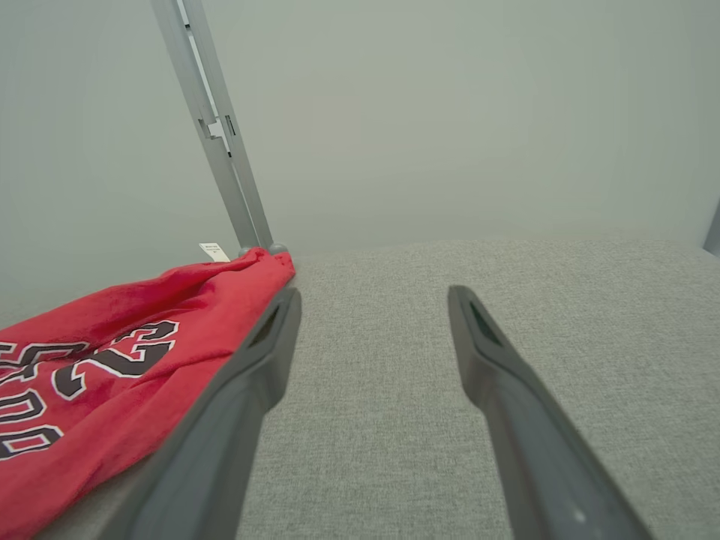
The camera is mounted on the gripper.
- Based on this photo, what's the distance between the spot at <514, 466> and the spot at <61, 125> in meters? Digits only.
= 0.900
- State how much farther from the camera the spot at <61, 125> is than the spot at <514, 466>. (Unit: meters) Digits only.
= 0.610
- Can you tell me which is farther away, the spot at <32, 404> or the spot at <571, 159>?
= spot at <571, 159>
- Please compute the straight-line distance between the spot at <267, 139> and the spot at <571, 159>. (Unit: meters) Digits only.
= 0.563
